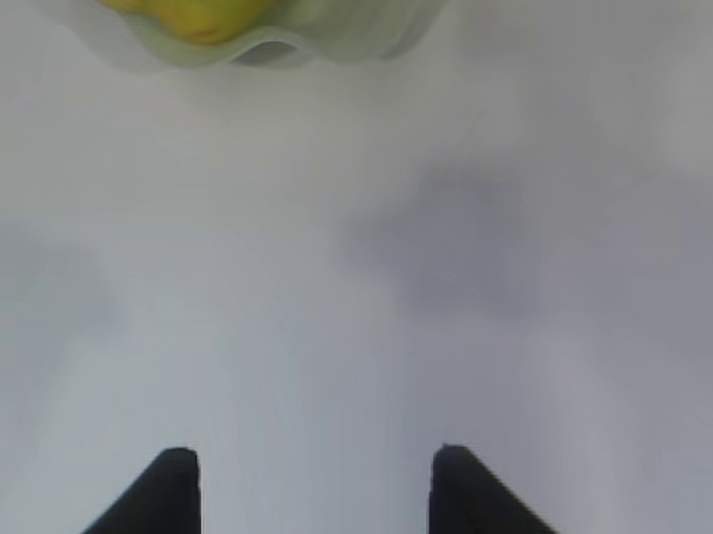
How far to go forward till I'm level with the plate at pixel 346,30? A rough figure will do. 0.26 m
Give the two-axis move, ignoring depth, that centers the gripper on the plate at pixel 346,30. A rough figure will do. Right: 0.02 m, then up: 0.07 m
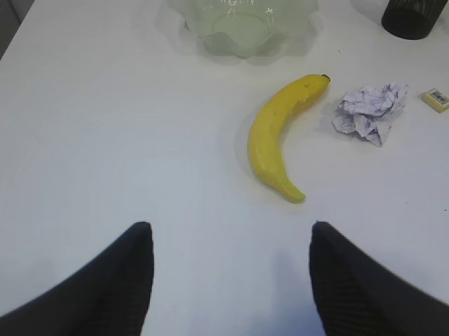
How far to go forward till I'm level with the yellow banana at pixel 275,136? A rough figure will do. 0.27 m
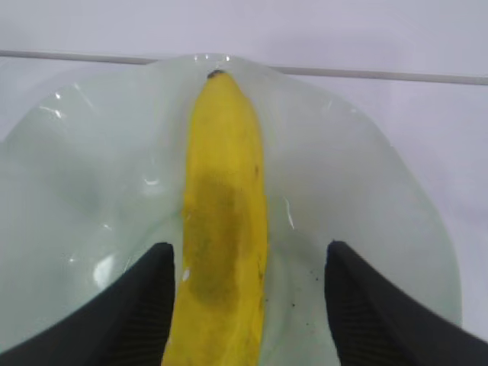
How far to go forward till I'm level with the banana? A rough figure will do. 0.04 m
